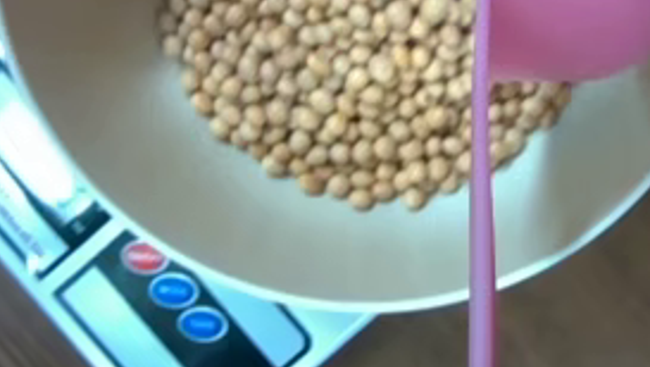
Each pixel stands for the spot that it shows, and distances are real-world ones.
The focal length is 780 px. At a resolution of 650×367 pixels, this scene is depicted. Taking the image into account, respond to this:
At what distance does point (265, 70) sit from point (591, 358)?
152 mm

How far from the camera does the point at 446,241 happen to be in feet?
0.67

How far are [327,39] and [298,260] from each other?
2.54 inches

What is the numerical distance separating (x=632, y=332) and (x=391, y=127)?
0.399 feet

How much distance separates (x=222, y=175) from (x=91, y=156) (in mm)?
41

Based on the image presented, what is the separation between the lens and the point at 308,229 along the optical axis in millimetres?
212

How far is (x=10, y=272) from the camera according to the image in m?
0.29

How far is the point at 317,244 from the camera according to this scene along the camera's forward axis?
0.20 metres

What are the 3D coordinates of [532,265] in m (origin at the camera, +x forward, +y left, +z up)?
(0.167, -0.046, -0.018)

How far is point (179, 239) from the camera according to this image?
0.603 ft

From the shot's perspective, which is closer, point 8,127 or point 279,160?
point 279,160

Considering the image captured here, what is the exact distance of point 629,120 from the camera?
0.19 meters

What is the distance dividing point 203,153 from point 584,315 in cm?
14.3

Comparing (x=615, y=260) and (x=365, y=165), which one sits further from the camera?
(x=615, y=260)

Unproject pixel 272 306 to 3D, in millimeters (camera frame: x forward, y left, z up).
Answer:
(258, 15, -39)

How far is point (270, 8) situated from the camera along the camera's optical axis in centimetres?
22.2

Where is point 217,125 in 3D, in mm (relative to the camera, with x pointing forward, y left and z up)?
(229, 29, 17)

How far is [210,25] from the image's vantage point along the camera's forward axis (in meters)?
0.23

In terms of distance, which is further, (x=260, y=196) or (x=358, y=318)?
(x=358, y=318)

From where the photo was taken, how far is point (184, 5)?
0.23 m

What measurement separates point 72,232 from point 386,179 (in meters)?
0.11
